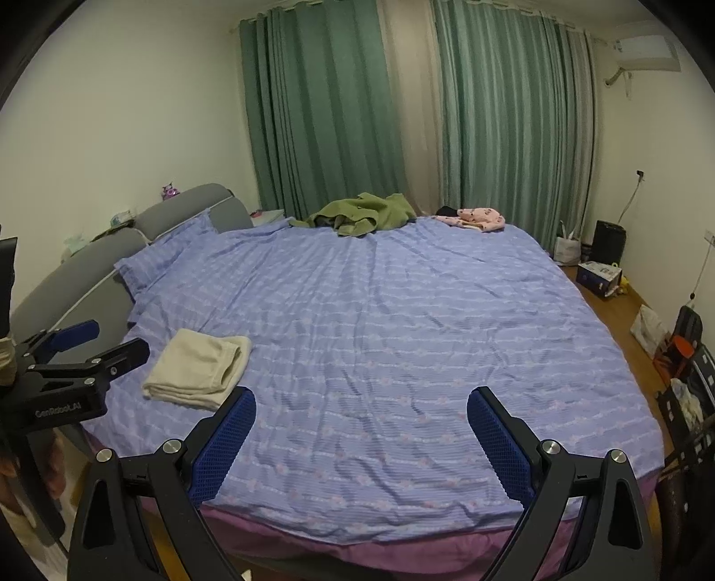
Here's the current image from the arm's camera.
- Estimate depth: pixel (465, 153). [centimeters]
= 207
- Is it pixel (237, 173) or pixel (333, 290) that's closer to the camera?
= pixel (333, 290)
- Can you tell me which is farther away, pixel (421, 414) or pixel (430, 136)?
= pixel (430, 136)
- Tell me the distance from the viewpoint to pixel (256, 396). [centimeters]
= 63
